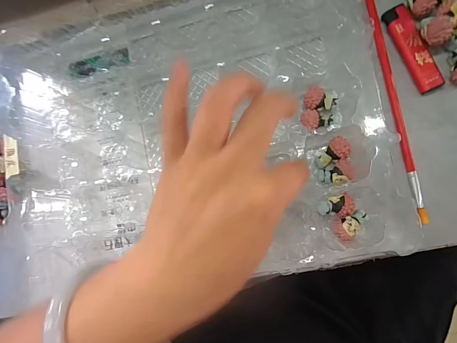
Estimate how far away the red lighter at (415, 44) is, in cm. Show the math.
Opposite edges: (390, 8), (433, 90)
Physical size ≈ 7.9 cm
Size in pixels = √((433 - 390)² + (90 - 8)²) = 93 px
Focal length ≈ 280 px
Distance = focal length × physical size / size in pixels = 280 × 7.9 / 93 = 23.8 cm
